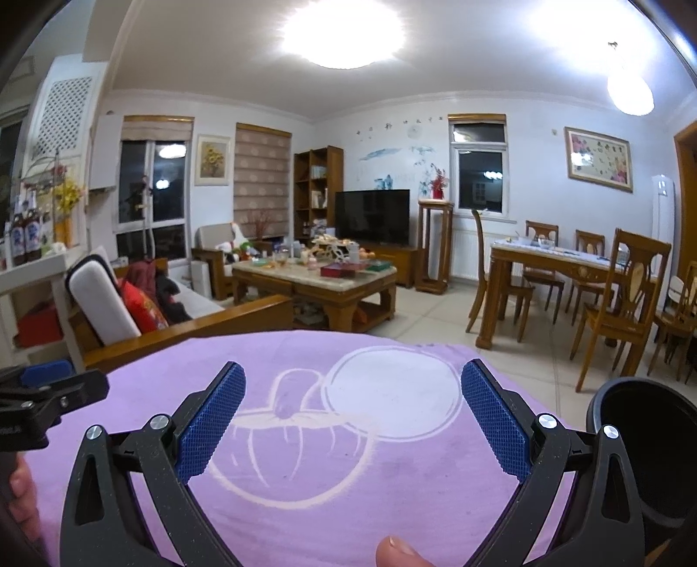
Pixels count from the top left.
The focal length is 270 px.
Query: From where the camera sits, does the surface at (140, 253) lie nearer than the surface at (514, 327)? True or false?
Result: false
Query: what is distance of the surface at (568, 318) to the camera
[cm] A rough figure will do. Use a full sentence.
Result: The distance between the lens and the surface at (568, 318) is 245 cm.
Query: Determine the distance from the surface at (134, 232) to the surface at (140, 253). [cm] A rough figure will do. Use a full sentence.
Result: The surface at (140, 253) lies at a distance from the surface at (134, 232) of about 30 cm.
Query: What's the distance from my viewpoint to the surface at (473, 87) (cm)? A rough figure will do. Use a full sentence.
Result: The camera is separated from the surface at (473, 87) by 272 cm.
